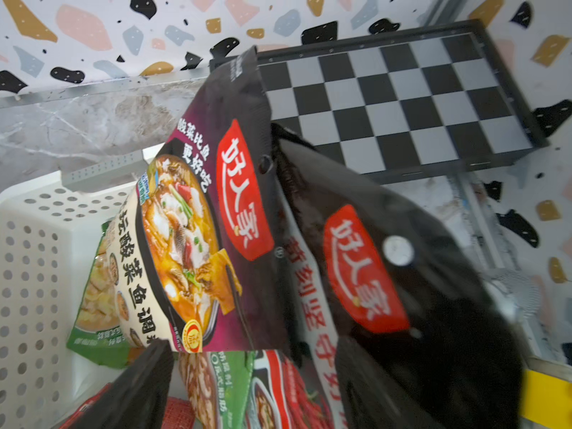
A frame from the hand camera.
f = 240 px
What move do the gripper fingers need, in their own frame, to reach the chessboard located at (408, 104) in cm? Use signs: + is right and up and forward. (+17.7, +6.9, +24.2)
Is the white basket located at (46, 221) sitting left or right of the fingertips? left
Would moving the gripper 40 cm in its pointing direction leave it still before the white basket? Nope
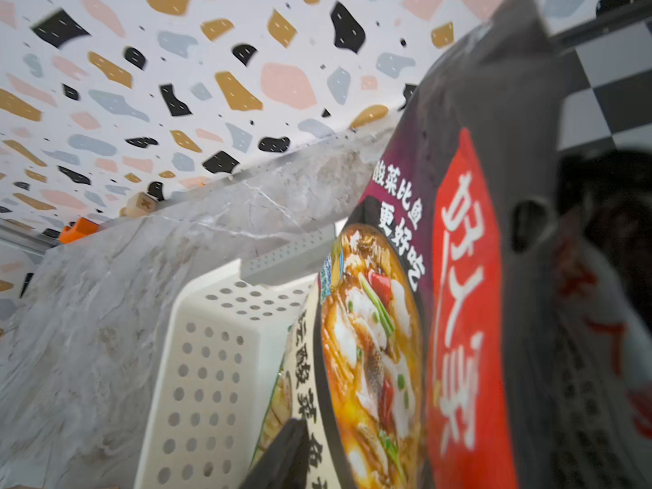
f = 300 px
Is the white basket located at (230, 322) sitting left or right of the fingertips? left
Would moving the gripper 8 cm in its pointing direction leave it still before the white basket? Yep
